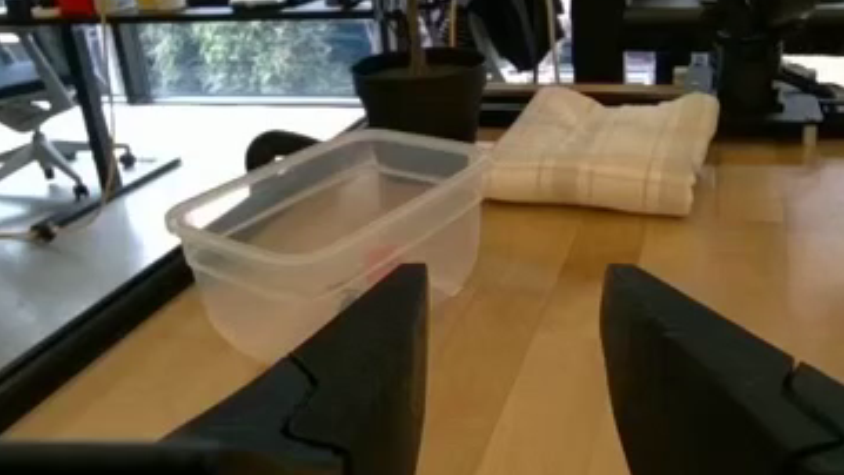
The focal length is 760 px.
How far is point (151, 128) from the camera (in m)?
3.711
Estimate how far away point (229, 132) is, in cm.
357.5
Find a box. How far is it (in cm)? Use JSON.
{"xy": [353, 186], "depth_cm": 52.0}
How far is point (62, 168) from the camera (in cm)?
315.1
